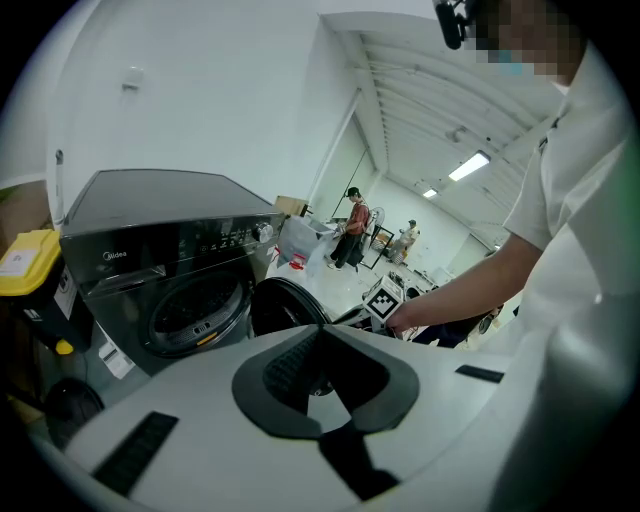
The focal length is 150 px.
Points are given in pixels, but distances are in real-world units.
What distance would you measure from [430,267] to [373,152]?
4037 millimetres

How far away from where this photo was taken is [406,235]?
425.1 centimetres

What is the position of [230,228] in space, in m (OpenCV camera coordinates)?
(-0.224, -0.064, 0.347)

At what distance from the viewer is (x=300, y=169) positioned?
155.6cm

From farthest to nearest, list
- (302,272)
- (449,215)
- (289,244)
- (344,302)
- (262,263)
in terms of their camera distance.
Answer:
(449,215) → (344,302) → (289,244) → (302,272) → (262,263)

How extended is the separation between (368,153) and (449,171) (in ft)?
6.47

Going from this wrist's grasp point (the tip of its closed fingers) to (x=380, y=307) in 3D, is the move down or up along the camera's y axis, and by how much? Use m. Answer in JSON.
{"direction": "down", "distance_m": 0.065}

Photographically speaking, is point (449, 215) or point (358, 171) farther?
point (449, 215)

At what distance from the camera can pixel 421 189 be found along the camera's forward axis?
383.7cm

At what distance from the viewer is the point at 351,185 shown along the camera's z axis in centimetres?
362.9

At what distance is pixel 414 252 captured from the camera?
179.87 inches

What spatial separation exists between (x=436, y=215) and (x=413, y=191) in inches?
42.78

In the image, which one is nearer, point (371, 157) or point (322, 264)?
point (322, 264)

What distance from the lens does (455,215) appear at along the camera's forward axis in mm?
3727

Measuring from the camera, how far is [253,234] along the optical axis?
1.430ft

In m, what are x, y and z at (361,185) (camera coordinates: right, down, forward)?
(1.283, -2.086, 4.273)

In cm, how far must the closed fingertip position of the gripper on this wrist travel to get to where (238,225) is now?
36.2

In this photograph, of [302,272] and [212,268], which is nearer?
[212,268]

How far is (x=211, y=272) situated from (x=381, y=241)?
4.40 m

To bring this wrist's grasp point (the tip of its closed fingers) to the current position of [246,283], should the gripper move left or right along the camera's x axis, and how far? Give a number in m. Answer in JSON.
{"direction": "left", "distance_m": 0.302}

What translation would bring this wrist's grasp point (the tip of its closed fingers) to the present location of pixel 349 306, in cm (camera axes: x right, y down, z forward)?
(41.4, 68.7, 191.3)

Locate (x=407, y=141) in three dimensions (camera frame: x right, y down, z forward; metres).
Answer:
(1.762, -2.251, 2.347)

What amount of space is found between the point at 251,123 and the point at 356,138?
2432 millimetres

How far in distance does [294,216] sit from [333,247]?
181.8cm

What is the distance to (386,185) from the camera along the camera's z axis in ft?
15.04

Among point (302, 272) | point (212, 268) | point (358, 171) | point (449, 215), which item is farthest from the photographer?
point (449, 215)

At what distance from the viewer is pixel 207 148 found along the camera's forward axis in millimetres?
680
